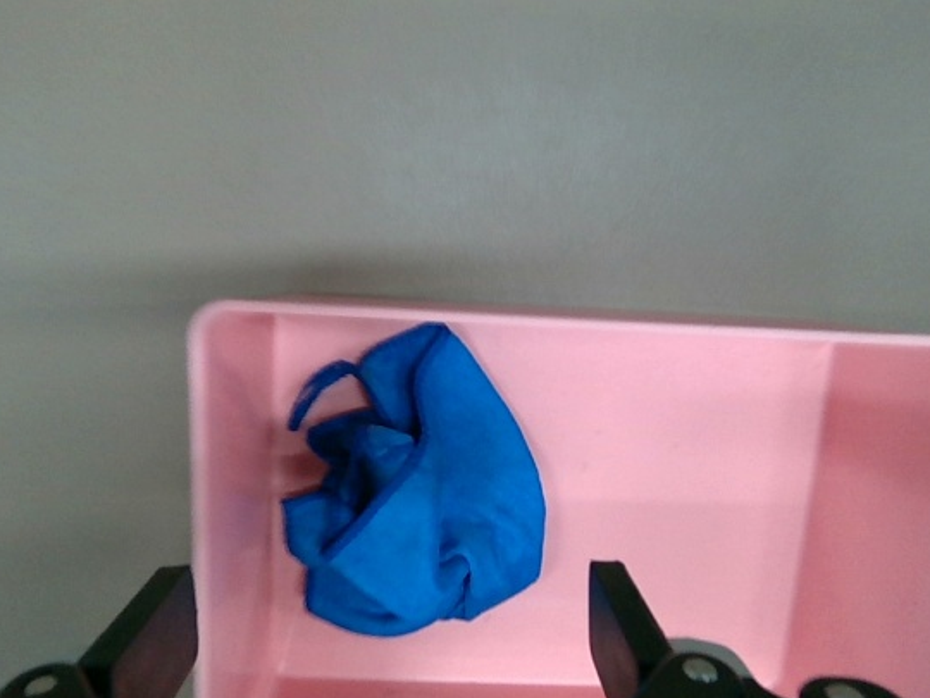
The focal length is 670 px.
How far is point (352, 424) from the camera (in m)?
0.34
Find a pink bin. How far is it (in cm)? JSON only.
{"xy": [779, 479], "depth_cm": 36.7}
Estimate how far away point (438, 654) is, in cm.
38.1
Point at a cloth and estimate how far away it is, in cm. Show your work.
Pixel: (419, 531)
Endpoints: (363, 356), (448, 618)
Size in pixels = √((448 - 363)² + (618 - 356)²) = 275 px
Real size ≈ 14.2 cm
Distance = focal length × real size / size in pixels = 670 × 14.2 / 275 = 34.6 cm
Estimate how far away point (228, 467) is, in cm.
28.5
